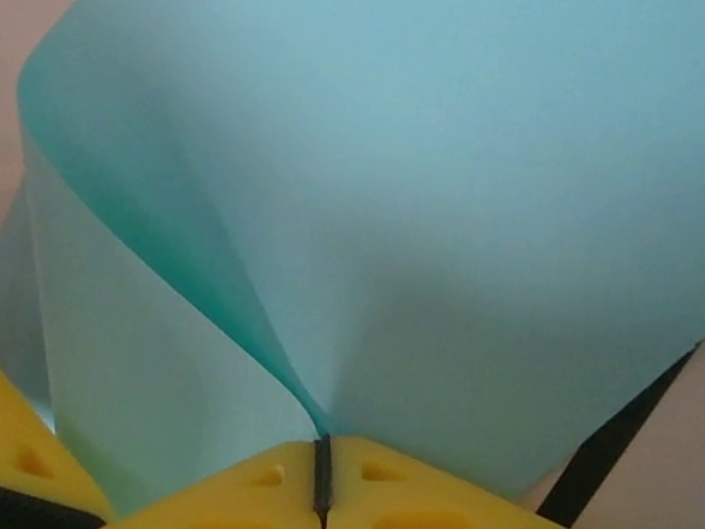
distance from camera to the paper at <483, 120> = 3.1 inches
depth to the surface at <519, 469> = 3.3 inches
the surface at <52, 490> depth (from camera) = 3.4 inches
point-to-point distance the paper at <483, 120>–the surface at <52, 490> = 2.8 inches
